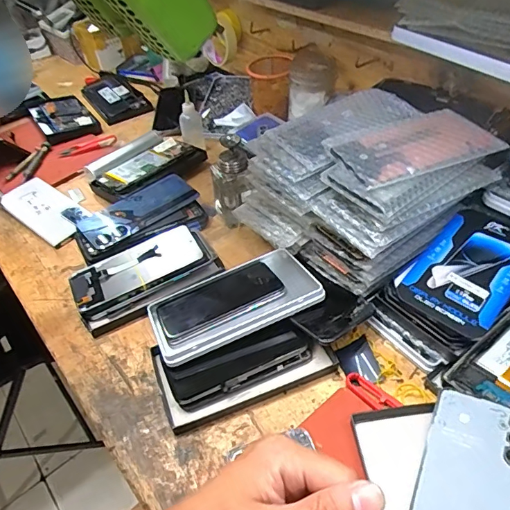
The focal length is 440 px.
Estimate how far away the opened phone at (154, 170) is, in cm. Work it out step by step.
Edges: (102, 198), (197, 147)
Actual size across the view ≈ 17.5 cm
Size in the image = √((197 − 102)² + (198 − 147)²) = 108 px
Depth = focal length × actual size ÷ size in the image = 440 × 17.5 ÷ 108 = 71.3 cm
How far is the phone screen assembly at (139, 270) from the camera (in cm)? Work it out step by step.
Edges: (72, 296), (199, 237)
Actual size across the view ≈ 17.4 cm
Size in the image = √((199 − 72)² + (296 − 237)²) = 140 px
Depth = focal length × actual size ÷ size in the image = 440 × 17.4 ÷ 140 = 54.7 cm
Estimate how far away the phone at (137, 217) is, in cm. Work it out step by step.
Edges: (86, 239), (189, 185)
Actual size across the view ≈ 16.5 cm
Size in the image = √((189 − 86)² + (239 − 185)²) = 116 px
Depth = focal length × actual size ÷ size in the image = 440 × 16.5 ÷ 116 = 62.6 cm
